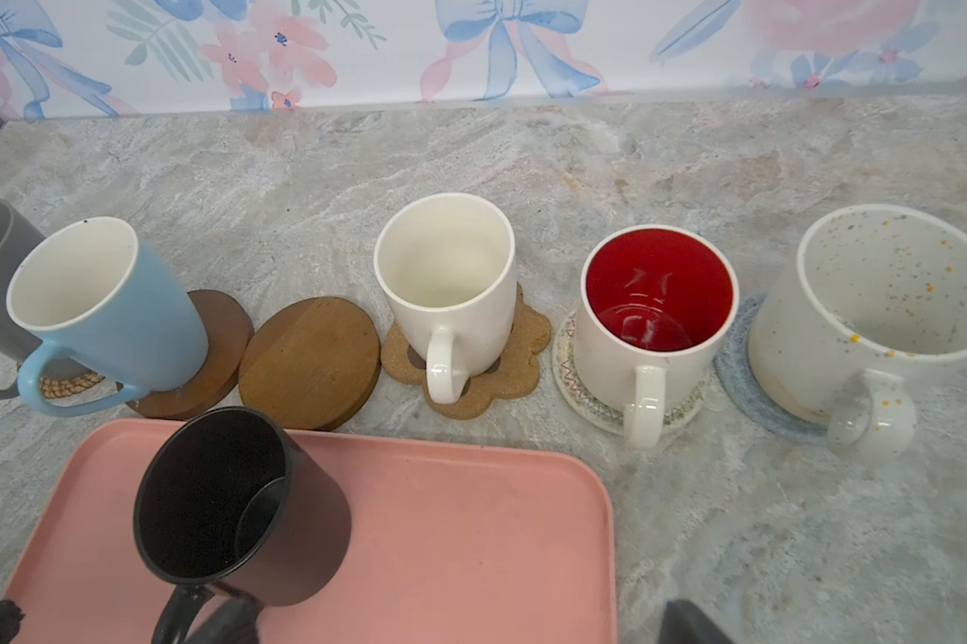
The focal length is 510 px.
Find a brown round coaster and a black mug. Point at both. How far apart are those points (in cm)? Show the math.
Brown round coaster: at (311, 357), depth ≈ 38.6 cm
Black mug: at (240, 515), depth ≈ 33.0 cm
Offset in the image plane ≈ 9.7 cm
Depth offset = 38.6 - 33.0 = 5.6 cm
Straight-line distance = sqrt(offset in the image plane^2 + depth offset^2) = sqrt(9.7^2 + 5.6^2) = 11.2 cm
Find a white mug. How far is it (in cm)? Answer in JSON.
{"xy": [887, 304], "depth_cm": 30.5}
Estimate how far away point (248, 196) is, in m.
0.504
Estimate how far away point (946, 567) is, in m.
0.274
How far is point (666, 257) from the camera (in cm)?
31.4
